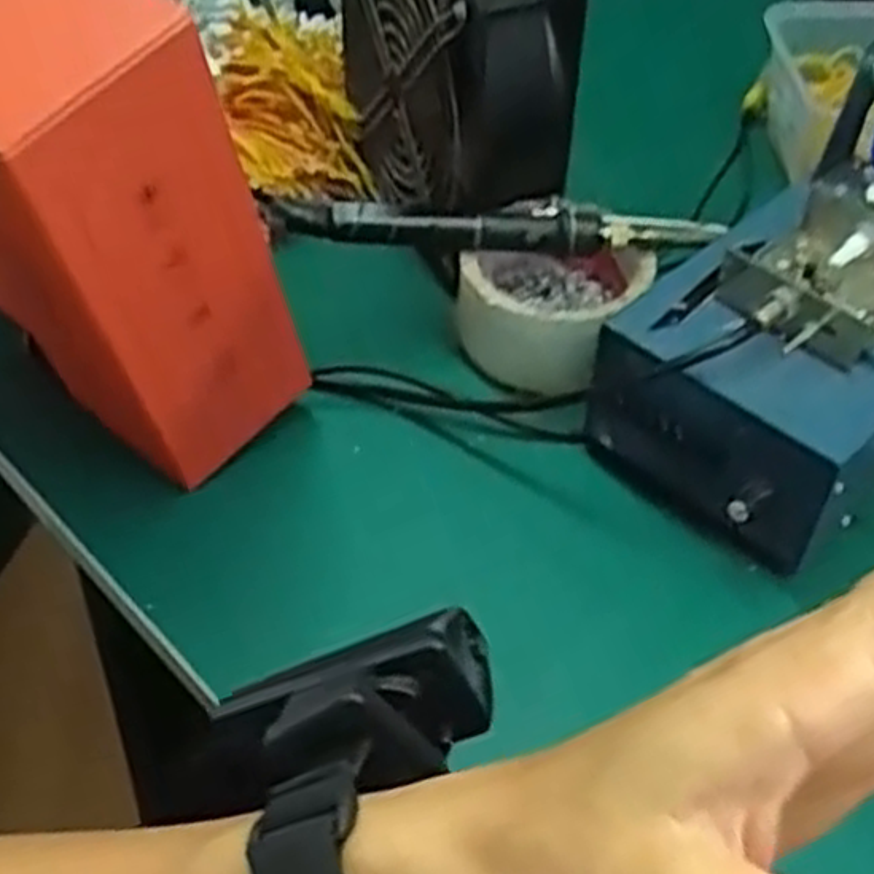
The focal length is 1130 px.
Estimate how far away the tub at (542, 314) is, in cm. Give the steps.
Opposite edges: (458, 282), (653, 282)
Actual size ≈ 9.2 cm
Size in the image = 653 − 458 = 195 px
Distance = focal length × actual size / size in the image = 1130 × 9.2 / 195 = 53.3 cm
